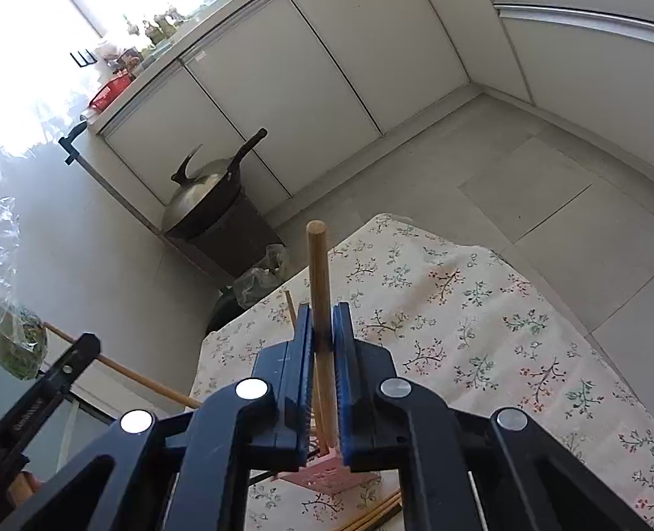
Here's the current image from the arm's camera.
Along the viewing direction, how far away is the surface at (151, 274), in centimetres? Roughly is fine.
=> 104
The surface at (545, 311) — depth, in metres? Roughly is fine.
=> 0.38
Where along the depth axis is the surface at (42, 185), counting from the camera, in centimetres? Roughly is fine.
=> 75
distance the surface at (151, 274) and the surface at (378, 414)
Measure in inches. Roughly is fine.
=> 43
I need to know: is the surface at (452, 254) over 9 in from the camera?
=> Yes
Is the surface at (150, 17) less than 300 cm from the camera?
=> Yes
